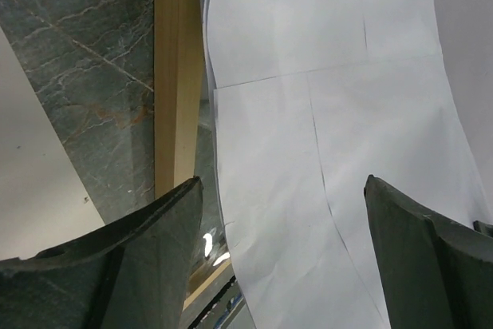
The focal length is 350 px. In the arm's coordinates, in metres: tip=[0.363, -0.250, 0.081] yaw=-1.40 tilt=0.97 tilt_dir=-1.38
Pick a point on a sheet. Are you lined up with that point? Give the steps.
Sheet: at (291, 109)
Spot straight below the gripper: (186, 125)
Offset right in the image ≈ 0.066 m
Offset up in the image ≈ -0.032 m, ignoring height (the point only appears above the landing spot because of the viewpoint)
Image right, in the arm's axes = (cos(yaw), sin(yaw)) = (cos(-1.40), sin(-1.40)) = (0.170, -0.985)
Image up, in the arm's axes = (-sin(yaw), cos(yaw)) = (0.985, 0.170)
Move = offset right · image right + offset up · image up = 0.066 · (0.170, -0.985) + (-0.032) · (0.985, 0.170) = (-0.020, -0.070) m
New position = tip + move = (0.363, -0.250) + (-0.020, -0.070) = (0.343, -0.320) m
Length of the move = √((-0.020)² + (-0.070)²) = 0.073 m
Lined up (within 0.02 m)? 0.073 ≥ 0.02, so no
